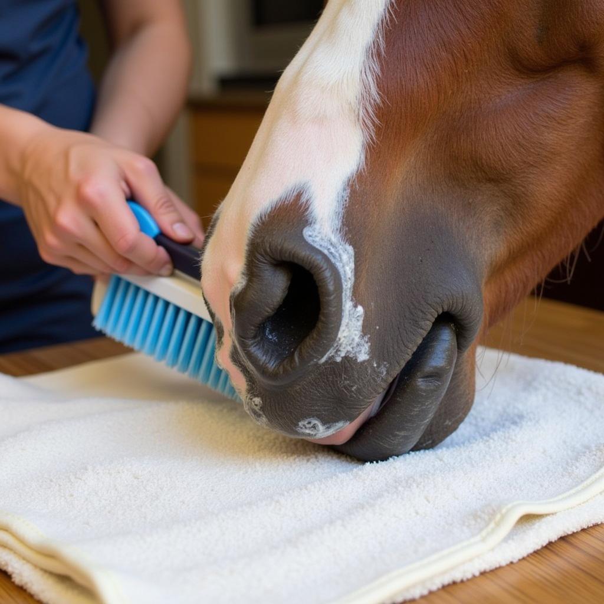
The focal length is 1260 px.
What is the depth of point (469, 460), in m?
0.611
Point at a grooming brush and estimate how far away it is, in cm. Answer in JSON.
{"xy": [163, 311], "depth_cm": 74.1}
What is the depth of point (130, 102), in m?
0.986
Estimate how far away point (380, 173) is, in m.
0.571
